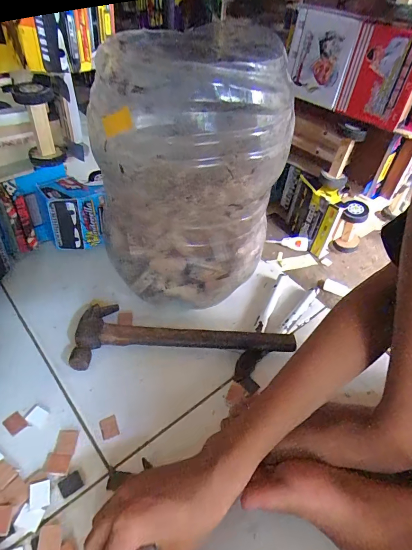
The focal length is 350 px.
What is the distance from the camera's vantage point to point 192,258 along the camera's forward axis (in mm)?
446

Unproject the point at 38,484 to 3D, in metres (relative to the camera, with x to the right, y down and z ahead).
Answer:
(-0.172, 0.215, 0.362)

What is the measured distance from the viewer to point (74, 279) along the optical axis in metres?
0.600

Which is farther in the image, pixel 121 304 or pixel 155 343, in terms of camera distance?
pixel 121 304

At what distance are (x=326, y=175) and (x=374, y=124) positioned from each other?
14.3 centimetres

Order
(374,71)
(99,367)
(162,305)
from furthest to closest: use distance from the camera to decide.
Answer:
(374,71) → (162,305) → (99,367)

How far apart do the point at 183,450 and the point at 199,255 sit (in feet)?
0.757

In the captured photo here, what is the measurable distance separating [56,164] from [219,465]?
0.469 metres

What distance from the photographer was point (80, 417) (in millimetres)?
422

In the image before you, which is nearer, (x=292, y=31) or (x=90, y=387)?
(x=90, y=387)

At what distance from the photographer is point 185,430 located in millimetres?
424

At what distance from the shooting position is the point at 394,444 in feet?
1.144

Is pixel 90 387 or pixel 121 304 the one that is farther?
pixel 121 304

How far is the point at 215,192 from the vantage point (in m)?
0.370

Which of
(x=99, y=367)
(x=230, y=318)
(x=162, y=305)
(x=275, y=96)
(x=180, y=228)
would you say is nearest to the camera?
(x=275, y=96)

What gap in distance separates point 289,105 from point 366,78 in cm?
41.5

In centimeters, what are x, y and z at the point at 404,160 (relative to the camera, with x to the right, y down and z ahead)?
(41.9, -24.2, 74.6)

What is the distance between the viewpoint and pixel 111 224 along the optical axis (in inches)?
19.04

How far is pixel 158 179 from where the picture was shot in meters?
0.358

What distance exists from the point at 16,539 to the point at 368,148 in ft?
2.783

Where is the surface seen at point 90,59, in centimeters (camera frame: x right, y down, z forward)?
(-13.8, -25.6, 42.1)

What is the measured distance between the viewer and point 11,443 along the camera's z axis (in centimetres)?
39.5

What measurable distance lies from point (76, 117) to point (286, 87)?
323 millimetres
